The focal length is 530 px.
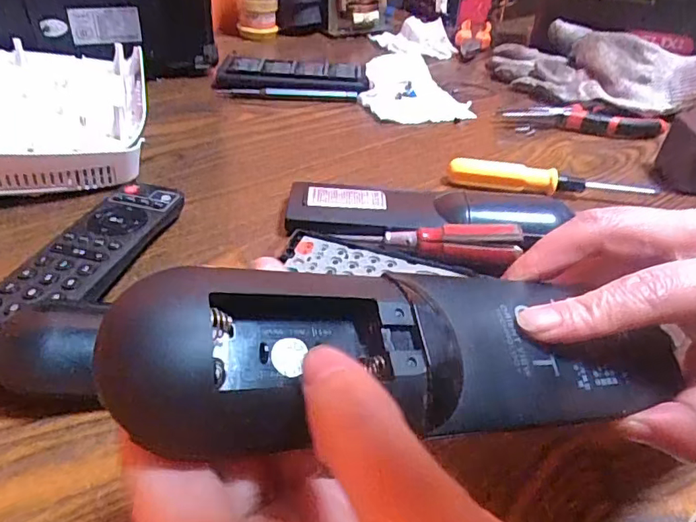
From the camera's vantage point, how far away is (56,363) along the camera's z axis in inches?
9.37

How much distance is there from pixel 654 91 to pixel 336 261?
428 mm

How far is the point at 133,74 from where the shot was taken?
446mm

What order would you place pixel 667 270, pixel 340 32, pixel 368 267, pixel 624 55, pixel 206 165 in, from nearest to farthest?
pixel 667 270 < pixel 368 267 < pixel 206 165 < pixel 624 55 < pixel 340 32

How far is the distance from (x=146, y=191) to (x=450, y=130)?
29.2cm

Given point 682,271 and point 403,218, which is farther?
point 403,218

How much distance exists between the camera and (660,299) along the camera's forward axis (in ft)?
0.538

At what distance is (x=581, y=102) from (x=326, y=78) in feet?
0.856

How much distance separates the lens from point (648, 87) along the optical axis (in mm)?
547

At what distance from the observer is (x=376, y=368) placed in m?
0.137

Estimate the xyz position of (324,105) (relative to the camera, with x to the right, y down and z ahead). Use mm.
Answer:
(-23, -154, 523)

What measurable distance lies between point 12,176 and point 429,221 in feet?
0.884

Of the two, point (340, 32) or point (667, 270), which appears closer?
point (667, 270)

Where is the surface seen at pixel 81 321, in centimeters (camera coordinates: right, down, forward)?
(-12.5, 2.8, 24.8)

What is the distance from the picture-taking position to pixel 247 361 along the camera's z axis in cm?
12.7

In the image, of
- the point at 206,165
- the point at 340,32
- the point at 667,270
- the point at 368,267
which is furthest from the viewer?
the point at 340,32

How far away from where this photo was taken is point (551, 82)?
0.574 m

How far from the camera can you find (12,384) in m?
0.234

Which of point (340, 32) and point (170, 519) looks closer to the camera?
point (170, 519)

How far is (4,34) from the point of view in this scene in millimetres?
456

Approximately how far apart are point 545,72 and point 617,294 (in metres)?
0.493

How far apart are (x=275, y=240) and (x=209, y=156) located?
0.413 ft

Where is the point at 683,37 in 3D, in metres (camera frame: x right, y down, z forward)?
(0.374, -0.249, 0.588)
